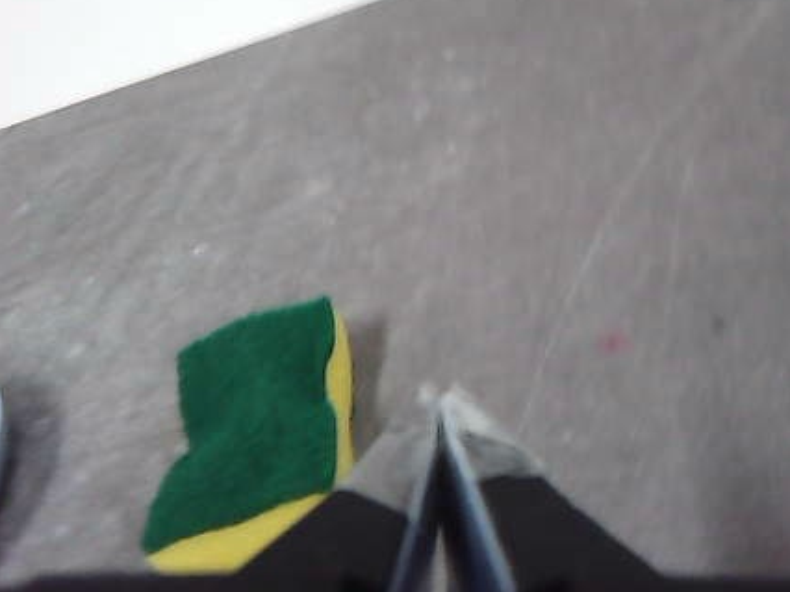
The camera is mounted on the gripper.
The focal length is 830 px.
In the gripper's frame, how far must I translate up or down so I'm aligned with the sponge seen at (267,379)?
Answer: Down: 3.2 in
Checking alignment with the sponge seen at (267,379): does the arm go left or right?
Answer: Left
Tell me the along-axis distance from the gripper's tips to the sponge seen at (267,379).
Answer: Approx. 6.0 in
